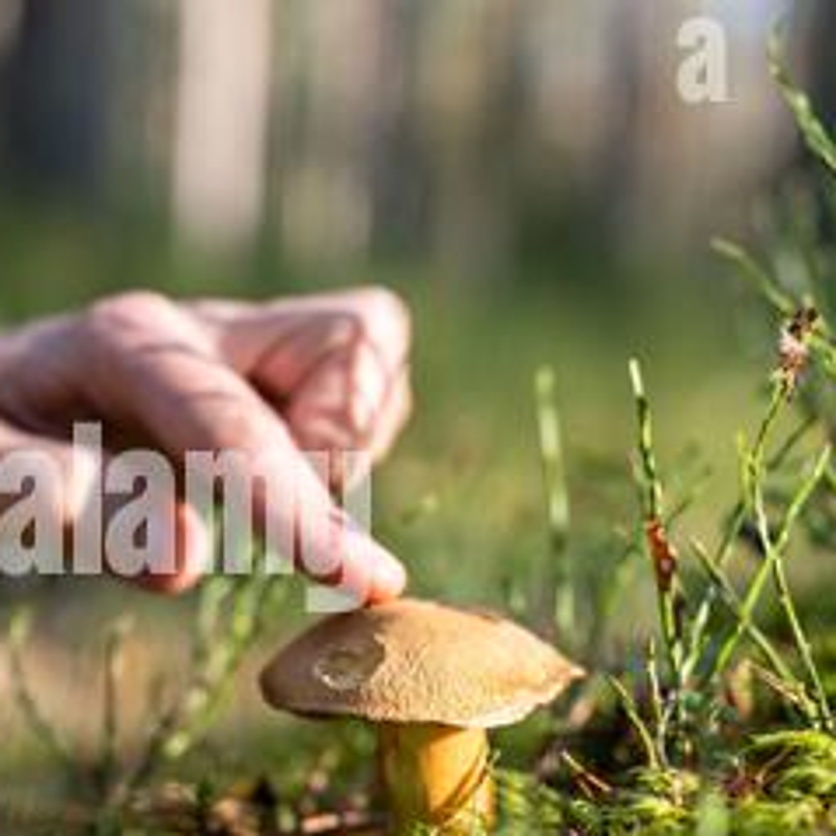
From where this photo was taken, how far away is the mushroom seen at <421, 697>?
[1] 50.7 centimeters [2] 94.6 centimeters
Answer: 1
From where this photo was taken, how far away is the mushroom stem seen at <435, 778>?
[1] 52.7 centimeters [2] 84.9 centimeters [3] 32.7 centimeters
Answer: 1
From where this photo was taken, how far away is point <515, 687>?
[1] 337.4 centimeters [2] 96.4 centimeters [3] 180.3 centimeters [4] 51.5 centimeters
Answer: 4
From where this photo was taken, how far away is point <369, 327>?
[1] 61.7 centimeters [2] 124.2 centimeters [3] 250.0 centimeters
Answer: 1
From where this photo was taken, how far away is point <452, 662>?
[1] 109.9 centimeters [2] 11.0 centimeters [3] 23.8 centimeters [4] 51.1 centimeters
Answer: 4
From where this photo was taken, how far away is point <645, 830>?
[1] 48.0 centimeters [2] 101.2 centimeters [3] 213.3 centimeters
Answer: 1
